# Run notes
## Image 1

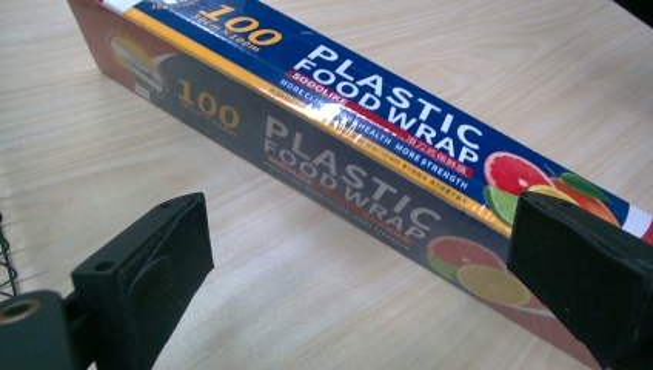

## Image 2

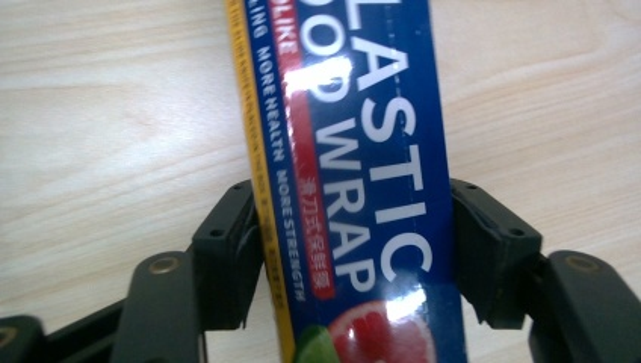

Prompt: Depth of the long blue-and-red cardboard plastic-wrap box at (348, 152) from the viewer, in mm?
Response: 67 millimetres

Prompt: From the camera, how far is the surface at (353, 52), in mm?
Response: 67 millimetres

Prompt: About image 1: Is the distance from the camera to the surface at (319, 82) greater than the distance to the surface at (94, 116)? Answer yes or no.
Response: no

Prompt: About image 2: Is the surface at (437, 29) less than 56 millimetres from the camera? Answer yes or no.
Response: no

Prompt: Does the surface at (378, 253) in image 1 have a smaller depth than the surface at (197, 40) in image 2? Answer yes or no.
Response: no

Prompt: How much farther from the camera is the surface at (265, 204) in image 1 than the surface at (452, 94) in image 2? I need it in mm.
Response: 26 millimetres

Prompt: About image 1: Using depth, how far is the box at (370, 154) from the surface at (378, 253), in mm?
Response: 59 millimetres

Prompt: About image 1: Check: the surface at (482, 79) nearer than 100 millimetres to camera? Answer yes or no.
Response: no

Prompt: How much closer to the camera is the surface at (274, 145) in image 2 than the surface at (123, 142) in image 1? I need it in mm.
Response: 98 millimetres

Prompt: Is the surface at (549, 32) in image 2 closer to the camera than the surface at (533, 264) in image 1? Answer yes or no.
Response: no

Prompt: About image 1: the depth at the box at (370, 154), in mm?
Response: 128 millimetres

